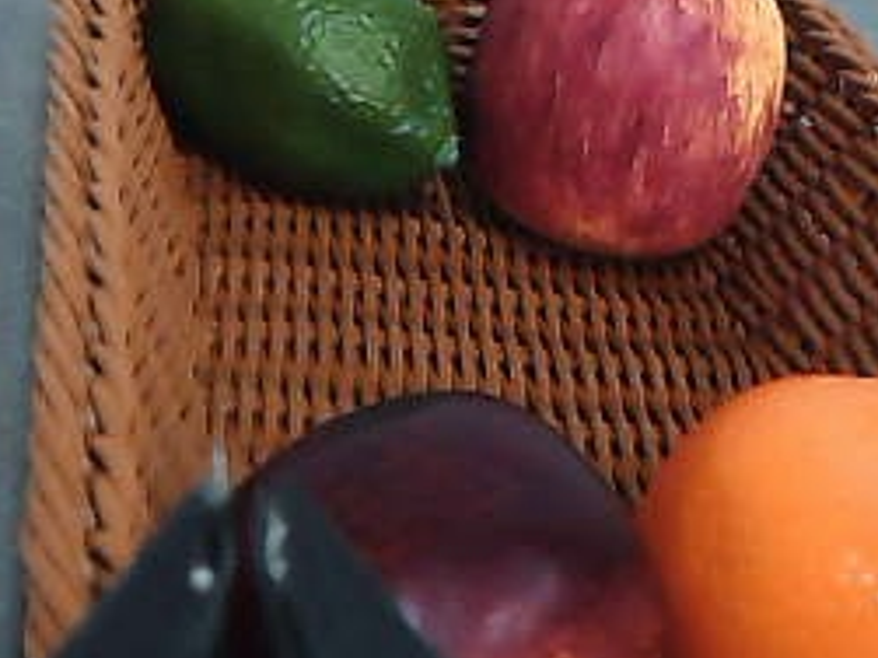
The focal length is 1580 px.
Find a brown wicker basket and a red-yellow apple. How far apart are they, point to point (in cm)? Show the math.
Brown wicker basket: at (218, 313), depth ≈ 33.7 cm
Red-yellow apple: at (627, 75), depth ≈ 34.1 cm
Gap in the image plane ≈ 10.1 cm
Depth gap = 34.1 − 33.7 = 0.4 cm
Straight-line distance = √(gap in the image plane² + depth gap²) = √(10.1² + 0.4²) = 10.1 cm
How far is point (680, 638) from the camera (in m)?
0.233
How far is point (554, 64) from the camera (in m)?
0.348
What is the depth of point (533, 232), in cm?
38.7
